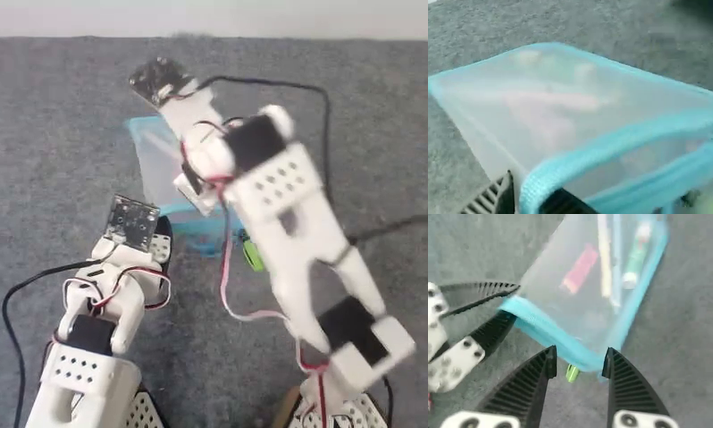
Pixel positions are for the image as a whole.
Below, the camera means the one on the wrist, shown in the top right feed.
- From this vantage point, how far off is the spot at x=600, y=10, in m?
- 0.337m
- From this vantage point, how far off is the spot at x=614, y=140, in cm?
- 12.4cm
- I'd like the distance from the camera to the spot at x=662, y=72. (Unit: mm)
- 275mm
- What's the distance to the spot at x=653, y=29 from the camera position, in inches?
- 12.3in
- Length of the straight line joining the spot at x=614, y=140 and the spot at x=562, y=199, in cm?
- 3.3cm
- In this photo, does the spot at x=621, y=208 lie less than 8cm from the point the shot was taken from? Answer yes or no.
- no
